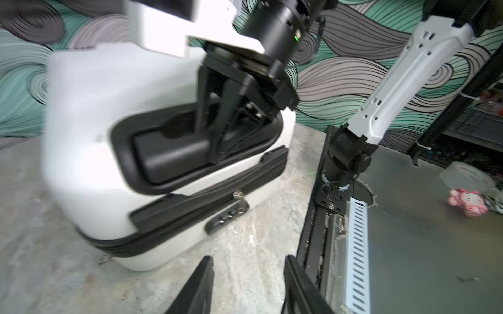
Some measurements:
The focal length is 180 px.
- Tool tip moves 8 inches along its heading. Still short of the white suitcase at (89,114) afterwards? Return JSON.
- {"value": false}
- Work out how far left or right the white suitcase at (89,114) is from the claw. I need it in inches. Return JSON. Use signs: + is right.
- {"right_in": -6.3}
